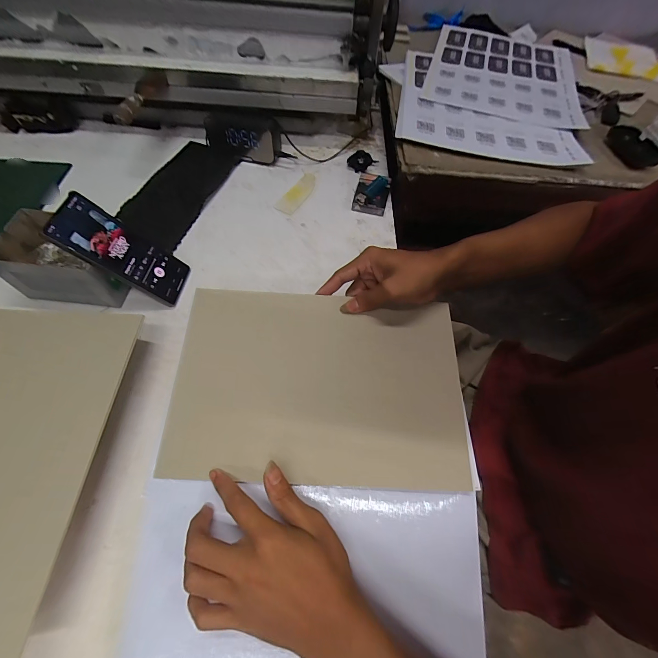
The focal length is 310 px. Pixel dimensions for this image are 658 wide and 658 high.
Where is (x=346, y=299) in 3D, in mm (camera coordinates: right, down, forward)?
(21, -36, 378)

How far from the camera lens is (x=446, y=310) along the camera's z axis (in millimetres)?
371

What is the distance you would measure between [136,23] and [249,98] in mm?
286

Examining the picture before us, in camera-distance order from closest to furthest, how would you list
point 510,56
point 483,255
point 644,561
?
1. point 644,561
2. point 483,255
3. point 510,56

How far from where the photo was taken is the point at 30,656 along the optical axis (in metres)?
0.271

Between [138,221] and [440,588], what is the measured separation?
66.7cm

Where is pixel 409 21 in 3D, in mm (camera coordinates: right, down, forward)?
(209, -802, 820)

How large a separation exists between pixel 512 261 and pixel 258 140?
21.04 inches

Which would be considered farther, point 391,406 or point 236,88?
point 236,88

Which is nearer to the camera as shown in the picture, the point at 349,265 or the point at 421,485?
the point at 421,485

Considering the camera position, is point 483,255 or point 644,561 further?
point 483,255

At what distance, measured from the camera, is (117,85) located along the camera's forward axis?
63.4cm

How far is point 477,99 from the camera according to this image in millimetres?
638

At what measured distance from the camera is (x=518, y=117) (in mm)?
608

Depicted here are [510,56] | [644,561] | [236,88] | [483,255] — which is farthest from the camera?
[510,56]

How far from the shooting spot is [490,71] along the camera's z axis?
2.364ft

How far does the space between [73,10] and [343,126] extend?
57.4 cm

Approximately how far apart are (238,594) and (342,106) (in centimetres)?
74.9

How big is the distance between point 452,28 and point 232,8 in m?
0.558

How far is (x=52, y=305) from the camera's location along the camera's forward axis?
456mm

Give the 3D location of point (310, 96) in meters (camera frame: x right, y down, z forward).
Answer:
(-0.037, -0.449, 0.606)

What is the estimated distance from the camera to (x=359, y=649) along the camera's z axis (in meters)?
0.213

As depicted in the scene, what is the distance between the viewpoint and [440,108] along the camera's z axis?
0.607m
